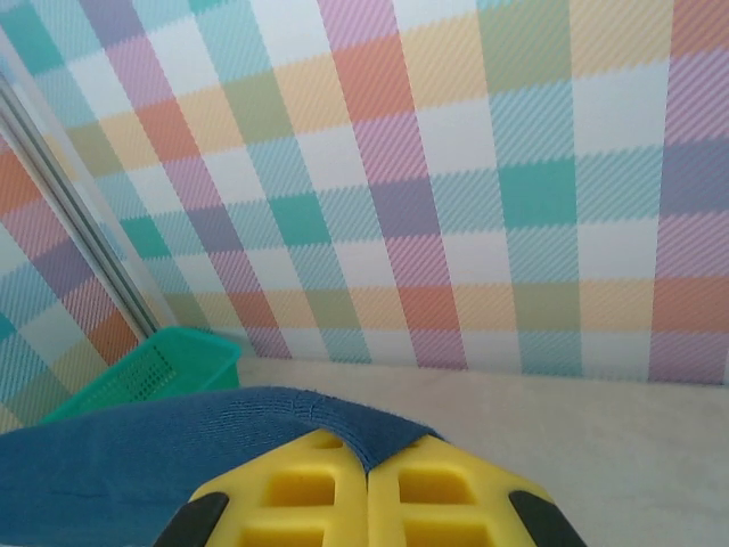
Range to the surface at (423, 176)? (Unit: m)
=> approximately 0.592 m
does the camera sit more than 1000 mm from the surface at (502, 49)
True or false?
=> false
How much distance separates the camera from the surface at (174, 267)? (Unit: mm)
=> approximately 870 mm
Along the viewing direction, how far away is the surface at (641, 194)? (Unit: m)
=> approximately 0.514 m
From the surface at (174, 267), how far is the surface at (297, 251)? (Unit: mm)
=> approximately 290 mm
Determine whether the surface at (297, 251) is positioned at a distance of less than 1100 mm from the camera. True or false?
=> true
